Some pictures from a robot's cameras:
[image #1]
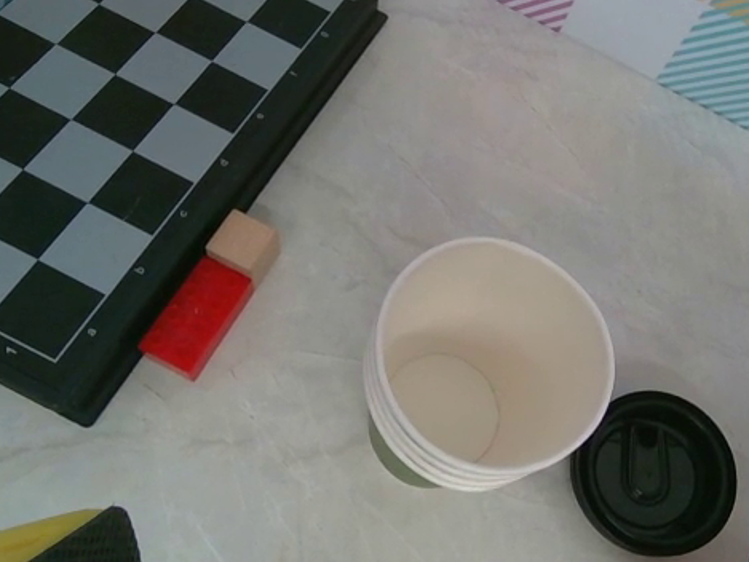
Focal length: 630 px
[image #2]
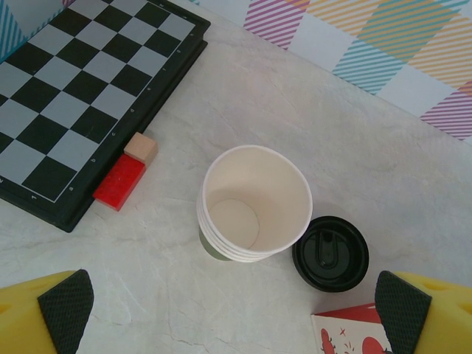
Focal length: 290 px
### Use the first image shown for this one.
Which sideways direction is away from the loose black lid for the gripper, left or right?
Left

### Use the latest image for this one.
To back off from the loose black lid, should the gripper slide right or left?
Left

